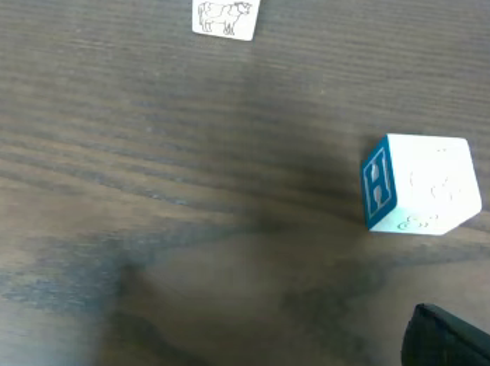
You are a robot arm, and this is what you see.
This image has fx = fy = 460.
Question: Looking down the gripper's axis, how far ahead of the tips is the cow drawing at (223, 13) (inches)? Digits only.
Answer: 5.8

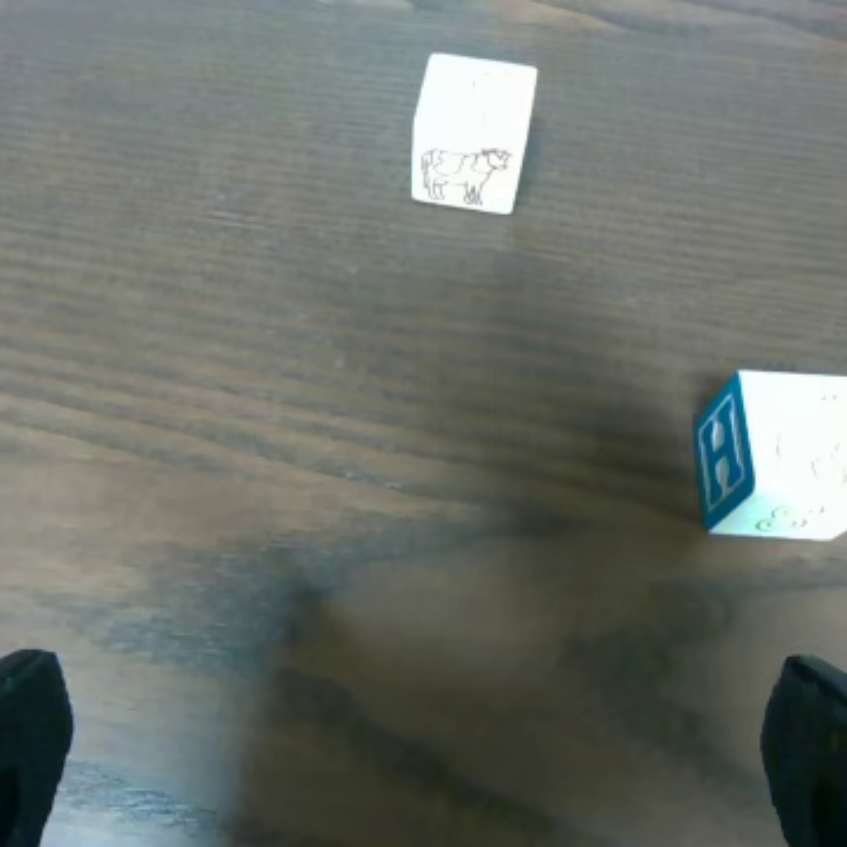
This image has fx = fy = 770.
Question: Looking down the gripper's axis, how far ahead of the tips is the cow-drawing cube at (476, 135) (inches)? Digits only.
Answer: 5.7

